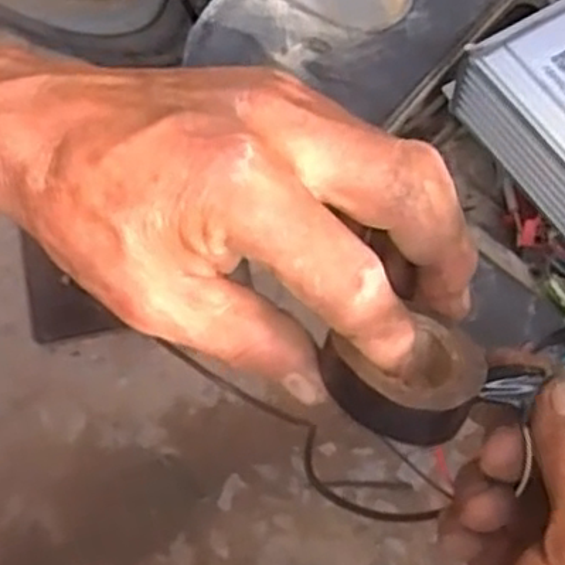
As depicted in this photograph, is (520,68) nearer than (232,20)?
Yes

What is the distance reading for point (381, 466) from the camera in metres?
0.643

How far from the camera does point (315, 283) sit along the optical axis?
9.79 inches

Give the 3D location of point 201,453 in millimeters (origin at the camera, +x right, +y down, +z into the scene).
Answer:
(-60, 128, 663)

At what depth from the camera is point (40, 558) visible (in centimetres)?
65.9

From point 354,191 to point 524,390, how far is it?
8.5 centimetres

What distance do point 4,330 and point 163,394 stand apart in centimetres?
13.4

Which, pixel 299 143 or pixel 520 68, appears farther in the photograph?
pixel 520 68

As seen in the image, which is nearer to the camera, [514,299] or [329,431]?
[514,299]

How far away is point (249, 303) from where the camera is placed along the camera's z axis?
0.276 metres

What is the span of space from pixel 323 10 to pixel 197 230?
0.151 metres

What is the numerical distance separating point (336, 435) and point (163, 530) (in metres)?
0.144

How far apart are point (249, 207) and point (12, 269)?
503 mm

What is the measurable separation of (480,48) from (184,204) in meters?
0.149

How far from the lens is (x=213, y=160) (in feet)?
0.809

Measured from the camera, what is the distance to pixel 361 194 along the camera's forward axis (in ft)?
0.865

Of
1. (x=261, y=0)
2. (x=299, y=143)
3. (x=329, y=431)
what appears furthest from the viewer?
(x=329, y=431)

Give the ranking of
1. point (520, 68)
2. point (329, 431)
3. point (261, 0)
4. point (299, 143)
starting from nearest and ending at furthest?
1. point (299, 143)
2. point (520, 68)
3. point (261, 0)
4. point (329, 431)

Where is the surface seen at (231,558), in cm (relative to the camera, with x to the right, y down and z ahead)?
(-3.7, 20.1, 64.3)

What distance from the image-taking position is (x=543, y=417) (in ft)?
0.880

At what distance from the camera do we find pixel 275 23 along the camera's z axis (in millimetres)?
370

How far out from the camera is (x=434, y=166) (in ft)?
0.870

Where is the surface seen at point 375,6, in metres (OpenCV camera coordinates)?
(0.038, -0.111, 0.361)
